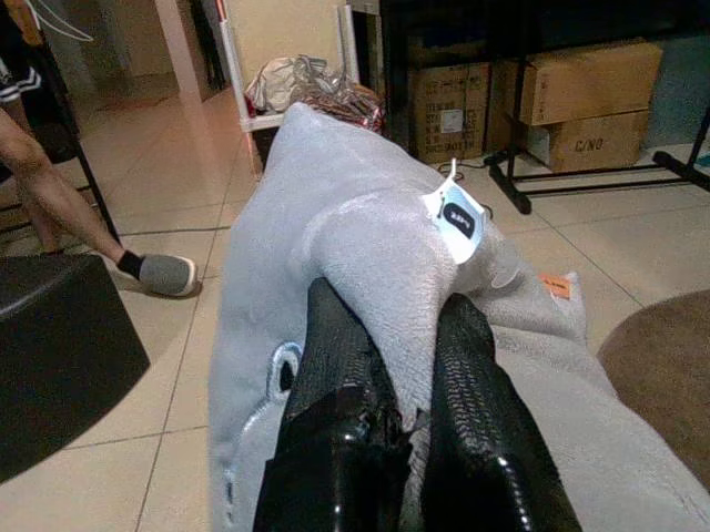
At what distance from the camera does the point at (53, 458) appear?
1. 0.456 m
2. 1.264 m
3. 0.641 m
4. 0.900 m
4
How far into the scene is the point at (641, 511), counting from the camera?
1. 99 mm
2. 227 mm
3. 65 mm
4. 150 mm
1
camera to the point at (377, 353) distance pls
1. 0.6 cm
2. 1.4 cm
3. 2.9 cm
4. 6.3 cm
4
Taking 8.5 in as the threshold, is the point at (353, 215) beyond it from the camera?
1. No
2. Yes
1
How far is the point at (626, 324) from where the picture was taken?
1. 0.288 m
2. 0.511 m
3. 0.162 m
2
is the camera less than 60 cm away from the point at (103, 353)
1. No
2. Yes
1
